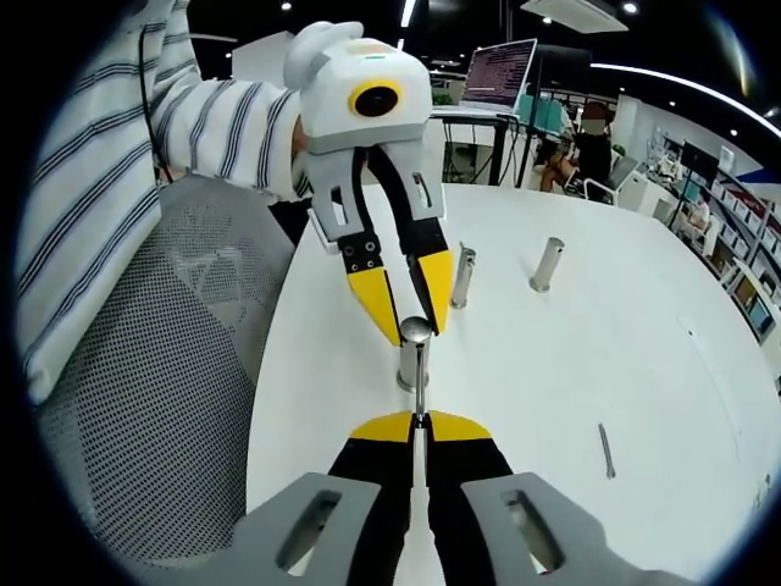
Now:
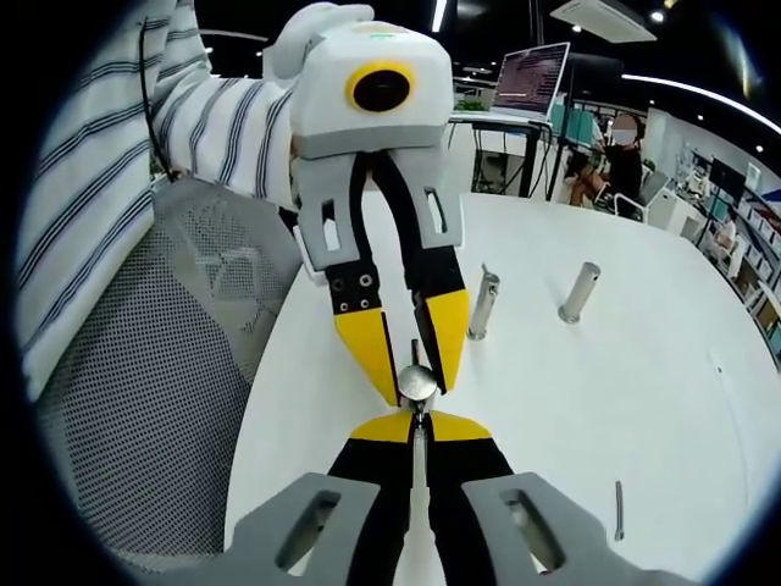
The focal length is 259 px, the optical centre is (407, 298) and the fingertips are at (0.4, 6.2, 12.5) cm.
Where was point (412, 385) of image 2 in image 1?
[412, 331]
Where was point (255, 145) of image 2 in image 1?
[256, 141]
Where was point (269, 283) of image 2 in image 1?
[261, 279]
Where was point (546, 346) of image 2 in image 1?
[520, 310]
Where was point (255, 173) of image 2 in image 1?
[257, 167]
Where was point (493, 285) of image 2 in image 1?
[470, 257]
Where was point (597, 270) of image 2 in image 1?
[561, 243]
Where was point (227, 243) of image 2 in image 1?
[222, 241]
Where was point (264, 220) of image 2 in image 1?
[256, 217]
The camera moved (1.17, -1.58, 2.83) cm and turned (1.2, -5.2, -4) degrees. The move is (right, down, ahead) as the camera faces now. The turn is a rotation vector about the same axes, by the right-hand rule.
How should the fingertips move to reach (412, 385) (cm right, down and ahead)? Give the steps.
In image 1: (412, 331)
Lens distortion: small
With the camera's turn undone = (412, 331) rotated by (-1.2, 5.2, 4) degrees = (433, 338)
Shift in y = 338 − 385 = -47 px
Pixels from centre = 338 − 298 = 40 px
Depth = (focal length × move down − pixels from centre × move ahead) ÷ shift = (259 × (-1.58) − 40 × 2.83) ÷ (-47) = (-409.22 − 113.2) ÷ (-47) = -522.42 ÷ (-47) = 11.1 cm
Right of the camera = (x − centre x) × depth ÷ focal length = (412 − 407) × 11.1 ÷ 259 = 0.2 cm
Down from the camera = (y − centre y) × depth ÷ focal length = (385 − 298) × 11.1 ÷ 259 = 3.7 cm
From the fingertips = (right, down, depth) − fingertips = (0.2, 3.7, 11.1) − (0.4, 6.2, 12.5) = (-0.2, -2.5, -1.4) cm
Would the fingertips close on that exact spot? no
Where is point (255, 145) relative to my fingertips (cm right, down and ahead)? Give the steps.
In image 1: (256, 141)
Lens distortion: large, but it mostly cancels out here
With the camera's turn undone = (256, 141) rotated by (-1.2, 5.2, 4) degrees = (298, 146)
Shift in x = 298 − 255 = 43 px
Pixels from centre = 298 − 407 = -109 px
Depth = (focal length × move right − pixels from centre × move ahead) ÷ shift = (259 × 1.17 − (-109) × 2.83) ÷ 43 = (303.03 − (-308.47)) ÷ 43 = 611.5 ÷ 43 = 14.2 cm
Right of the camera ≈ -11.2 cm
Down from the camera ≈ -11.3 cm
From the fingertips = (right, down, depth) − fingertips = (-11.2, -11.3, 14.2) − (0.4, 6.2, 12.5) = (-11.6, -17.5, 1.7) cm
Would the fingertips close on that exact spot? no
